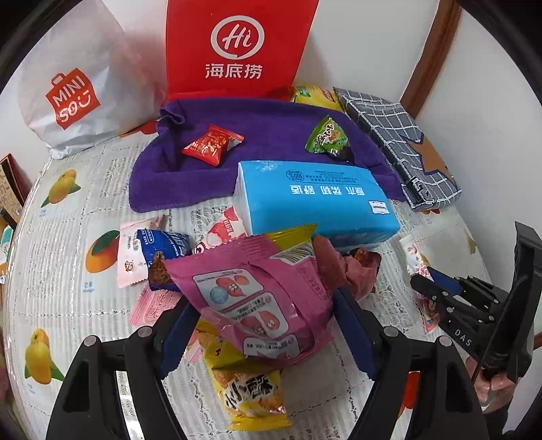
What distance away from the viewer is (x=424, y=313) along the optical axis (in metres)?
0.191

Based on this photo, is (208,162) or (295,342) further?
(208,162)

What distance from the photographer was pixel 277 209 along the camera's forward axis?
158mm

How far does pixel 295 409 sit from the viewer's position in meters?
0.126

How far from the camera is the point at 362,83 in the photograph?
43.3 centimetres

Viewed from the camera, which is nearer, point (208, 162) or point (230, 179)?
point (230, 179)

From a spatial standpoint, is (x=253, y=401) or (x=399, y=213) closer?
(x=253, y=401)

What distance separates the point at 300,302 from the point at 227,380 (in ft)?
0.220

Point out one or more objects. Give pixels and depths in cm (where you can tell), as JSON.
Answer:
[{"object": "red paper bag", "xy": [237, 47]}, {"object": "white shopping bag", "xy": [75, 95]}, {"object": "red snack", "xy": [213, 146], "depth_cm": 23.9}, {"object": "blue tissue pack", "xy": [315, 203], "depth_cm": 16.8}, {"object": "purple towel", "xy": [271, 122], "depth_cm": 33.2}, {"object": "yellow packet", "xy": [251, 393], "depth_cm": 9.2}]

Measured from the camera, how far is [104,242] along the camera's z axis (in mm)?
171

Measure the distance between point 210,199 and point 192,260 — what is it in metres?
0.143

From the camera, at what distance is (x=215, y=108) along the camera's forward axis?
0.306 metres

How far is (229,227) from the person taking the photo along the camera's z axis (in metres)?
0.161

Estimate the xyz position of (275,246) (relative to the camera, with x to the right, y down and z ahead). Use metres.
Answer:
(0.004, 0.006, 0.117)

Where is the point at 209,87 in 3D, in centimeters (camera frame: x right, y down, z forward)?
(-10.0, -25.4, 28.2)

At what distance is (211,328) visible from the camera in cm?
12.9

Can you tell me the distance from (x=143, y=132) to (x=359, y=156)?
373mm

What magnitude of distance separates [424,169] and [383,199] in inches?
11.93
